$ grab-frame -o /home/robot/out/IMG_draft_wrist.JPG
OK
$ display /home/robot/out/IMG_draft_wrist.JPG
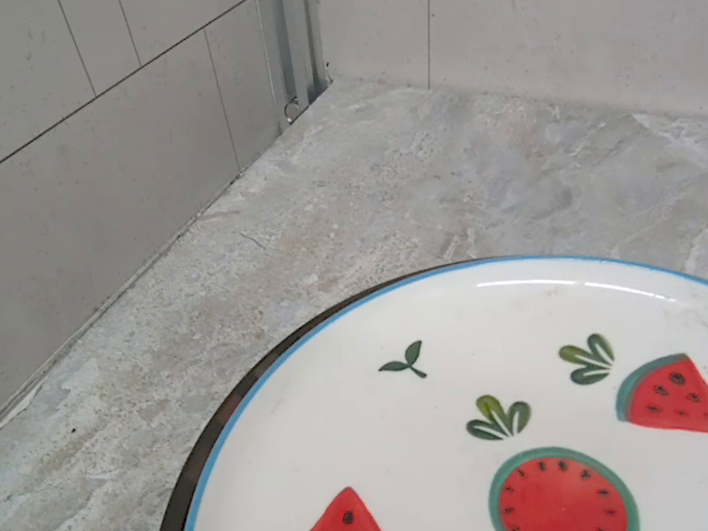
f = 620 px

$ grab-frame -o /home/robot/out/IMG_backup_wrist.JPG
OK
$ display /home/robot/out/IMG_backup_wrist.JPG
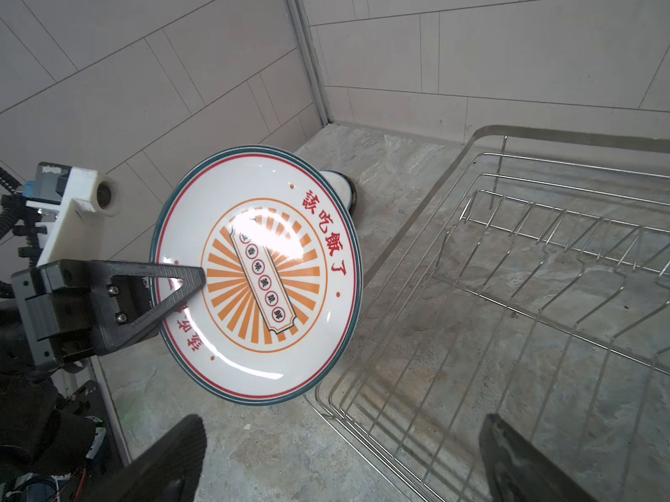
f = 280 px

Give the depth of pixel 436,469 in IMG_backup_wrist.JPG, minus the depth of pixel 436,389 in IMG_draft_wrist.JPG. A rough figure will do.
6 centimeters
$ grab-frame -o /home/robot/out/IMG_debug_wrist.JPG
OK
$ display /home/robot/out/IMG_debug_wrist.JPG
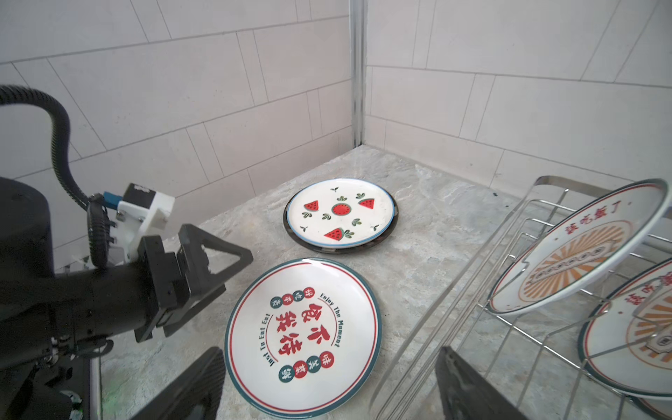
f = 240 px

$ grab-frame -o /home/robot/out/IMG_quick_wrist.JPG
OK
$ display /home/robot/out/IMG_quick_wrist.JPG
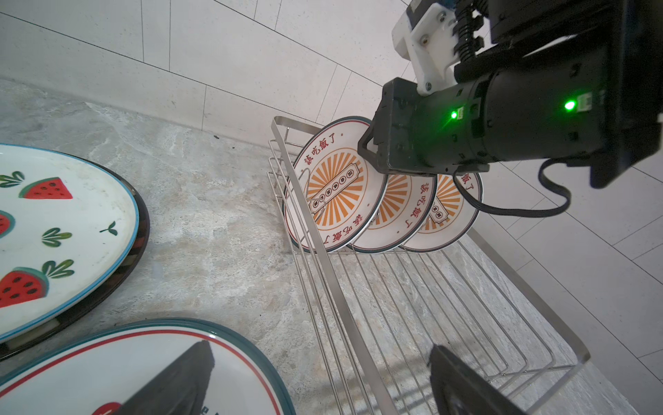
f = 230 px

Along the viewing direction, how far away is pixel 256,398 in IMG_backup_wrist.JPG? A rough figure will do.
20 centimeters
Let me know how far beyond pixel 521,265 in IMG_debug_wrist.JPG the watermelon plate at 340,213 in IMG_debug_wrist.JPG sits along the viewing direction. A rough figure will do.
15 centimeters
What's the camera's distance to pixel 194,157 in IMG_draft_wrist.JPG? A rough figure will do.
43 centimeters
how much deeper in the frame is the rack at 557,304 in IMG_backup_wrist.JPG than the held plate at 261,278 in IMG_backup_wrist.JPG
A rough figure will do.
11 centimeters
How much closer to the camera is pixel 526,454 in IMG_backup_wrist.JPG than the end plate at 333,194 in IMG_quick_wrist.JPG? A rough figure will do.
24 centimeters
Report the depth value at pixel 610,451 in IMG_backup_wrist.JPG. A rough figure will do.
24 centimeters
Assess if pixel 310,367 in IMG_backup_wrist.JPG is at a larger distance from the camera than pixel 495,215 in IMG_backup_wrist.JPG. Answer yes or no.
no
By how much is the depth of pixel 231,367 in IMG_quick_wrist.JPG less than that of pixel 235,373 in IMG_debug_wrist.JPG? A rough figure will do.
9 centimeters
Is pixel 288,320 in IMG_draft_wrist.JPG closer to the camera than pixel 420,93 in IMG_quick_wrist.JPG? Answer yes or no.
no
